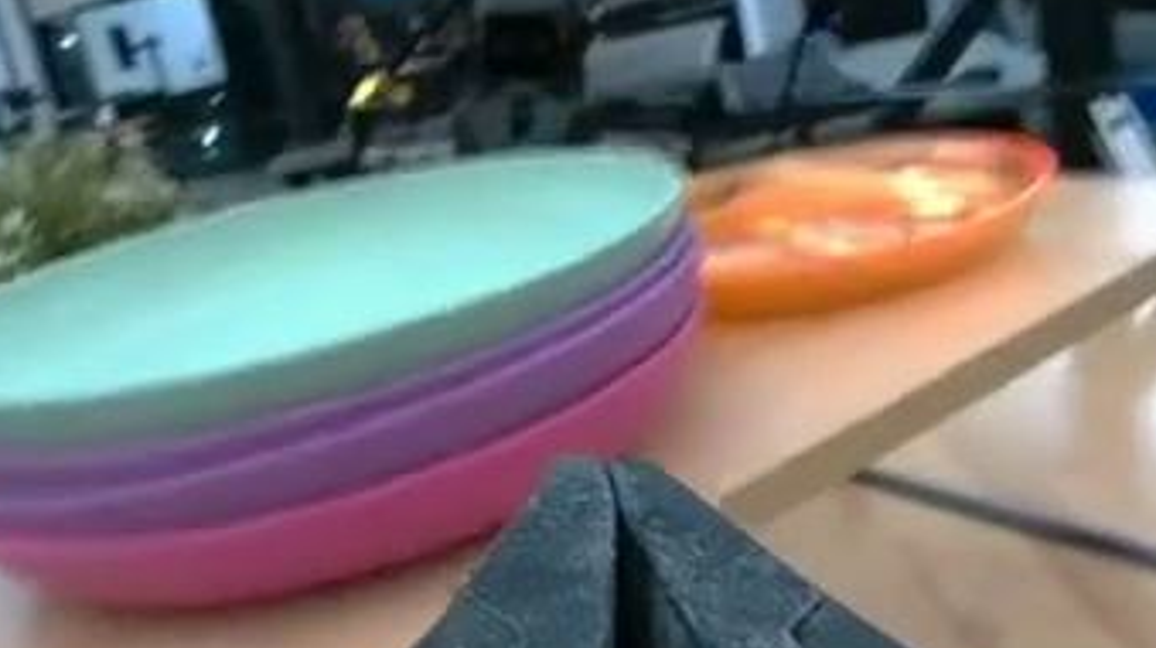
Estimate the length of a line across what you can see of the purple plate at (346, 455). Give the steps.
Actual span ≈ 13.9 cm
Opposite edges: (25, 524), (693, 309)
Apparent span = √((693 − 25)² + (524 − 309)²) = 702 px
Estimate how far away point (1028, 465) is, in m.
0.498
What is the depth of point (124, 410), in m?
0.185
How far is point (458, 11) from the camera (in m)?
0.590
